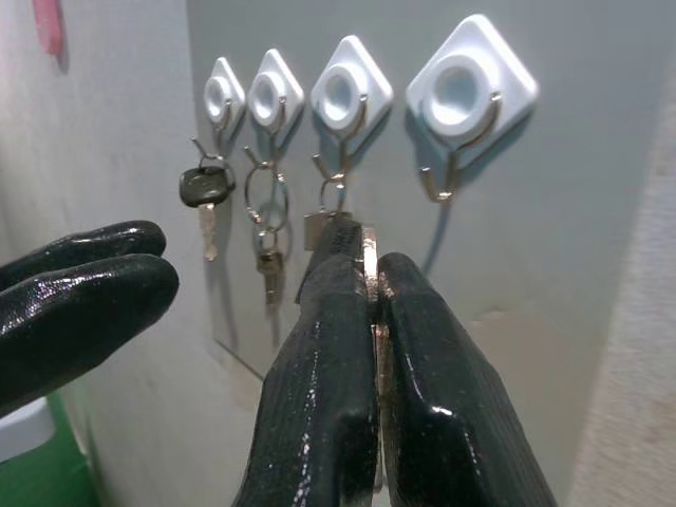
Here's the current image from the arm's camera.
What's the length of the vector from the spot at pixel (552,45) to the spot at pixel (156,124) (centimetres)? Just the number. 35.0
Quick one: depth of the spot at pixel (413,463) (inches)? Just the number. 2.4
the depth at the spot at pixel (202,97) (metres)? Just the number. 0.310
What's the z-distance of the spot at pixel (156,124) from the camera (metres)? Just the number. 0.389
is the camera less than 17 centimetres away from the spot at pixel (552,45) Yes.
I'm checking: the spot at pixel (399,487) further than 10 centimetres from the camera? No.
